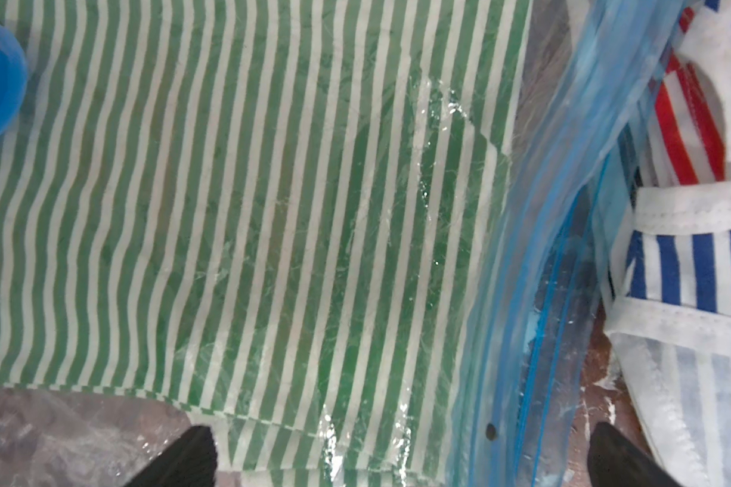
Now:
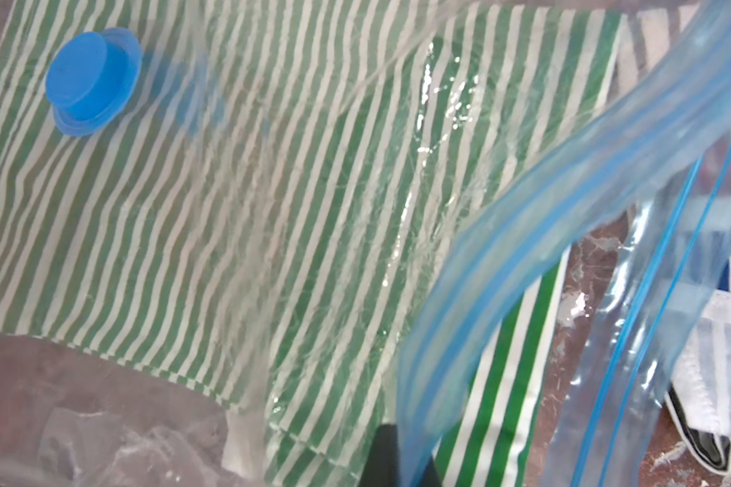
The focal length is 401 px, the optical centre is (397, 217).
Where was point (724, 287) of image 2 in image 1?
[711, 307]
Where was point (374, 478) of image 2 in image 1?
on the gripper
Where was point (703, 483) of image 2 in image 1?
out of view
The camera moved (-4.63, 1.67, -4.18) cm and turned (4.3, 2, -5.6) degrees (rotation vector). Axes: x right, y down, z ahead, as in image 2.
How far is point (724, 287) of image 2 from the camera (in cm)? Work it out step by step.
In image 1: (711, 307)
Lens distortion: small
With the camera's turn undone = (711, 307) rotated by (-4.3, -2, 5.6) degrees = (684, 366)
Parallax in y = 366 - 287 = 79 px
Pixels from centre = 366 - 217 = 149 px
Depth = (focal length * move down - pixels from centre * move ahead) / parallax = (401 * 1.67 - 149 * (-4.18)) / 79 = (669.67 - (-622.82)) / 79 = 1292.49 / 79 = 16.4 cm
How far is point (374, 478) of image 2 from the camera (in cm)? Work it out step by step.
In image 1: it moves with the camera, so can't triangulate
Depth by eye ~ 7.5 cm
